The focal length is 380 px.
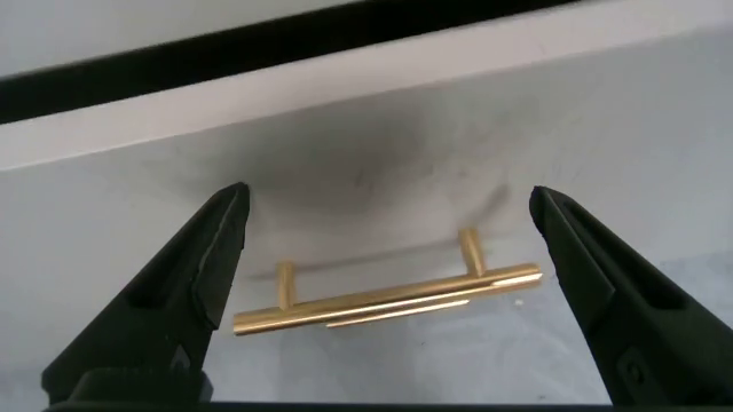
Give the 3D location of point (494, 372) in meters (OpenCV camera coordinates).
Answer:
(0.182, 0.236, 0.521)

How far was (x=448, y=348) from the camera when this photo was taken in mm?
530

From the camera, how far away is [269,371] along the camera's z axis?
0.557m

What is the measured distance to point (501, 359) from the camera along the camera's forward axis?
52.5 cm

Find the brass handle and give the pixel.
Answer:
[384,300]

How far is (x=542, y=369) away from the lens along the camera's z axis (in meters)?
0.525

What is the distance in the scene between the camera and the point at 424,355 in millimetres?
532

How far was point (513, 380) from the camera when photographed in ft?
1.722

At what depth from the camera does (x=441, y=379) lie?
0.524 metres

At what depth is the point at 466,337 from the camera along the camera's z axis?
532 mm
